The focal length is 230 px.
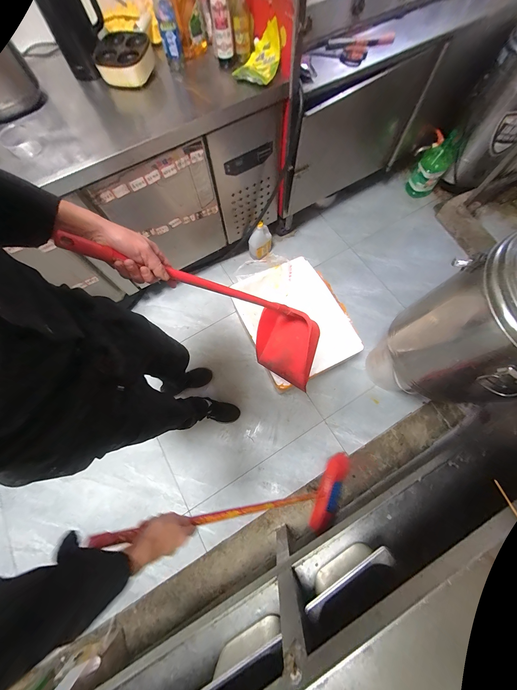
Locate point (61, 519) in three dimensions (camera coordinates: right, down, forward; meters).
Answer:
(-0.965, 0.850, 1.138)

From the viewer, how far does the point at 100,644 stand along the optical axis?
101.6cm

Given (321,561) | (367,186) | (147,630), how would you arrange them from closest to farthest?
1. (321,561)
2. (147,630)
3. (367,186)

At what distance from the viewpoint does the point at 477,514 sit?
68.9cm

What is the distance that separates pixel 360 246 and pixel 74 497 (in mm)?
2191

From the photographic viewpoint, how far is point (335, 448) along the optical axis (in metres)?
1.199

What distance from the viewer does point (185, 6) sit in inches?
33.54

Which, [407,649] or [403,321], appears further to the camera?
[403,321]

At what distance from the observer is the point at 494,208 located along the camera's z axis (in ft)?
5.569

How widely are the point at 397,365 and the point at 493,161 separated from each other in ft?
4.993

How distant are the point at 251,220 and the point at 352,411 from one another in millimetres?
1212

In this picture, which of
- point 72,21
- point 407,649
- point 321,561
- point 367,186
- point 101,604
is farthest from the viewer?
point 367,186

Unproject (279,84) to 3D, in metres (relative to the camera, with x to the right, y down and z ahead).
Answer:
(0.082, -0.998, 0.895)

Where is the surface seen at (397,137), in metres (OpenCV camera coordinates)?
(0.846, -1.259, 1.414)

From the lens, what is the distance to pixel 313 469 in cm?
116.3

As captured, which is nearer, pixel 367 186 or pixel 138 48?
pixel 138 48

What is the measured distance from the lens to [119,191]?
865mm

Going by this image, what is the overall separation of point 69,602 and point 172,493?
3.128 feet

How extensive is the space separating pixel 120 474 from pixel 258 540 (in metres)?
0.763

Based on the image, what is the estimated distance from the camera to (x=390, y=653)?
1.475ft

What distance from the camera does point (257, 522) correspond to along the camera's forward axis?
111.2 centimetres

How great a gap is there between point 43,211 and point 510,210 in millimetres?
2689
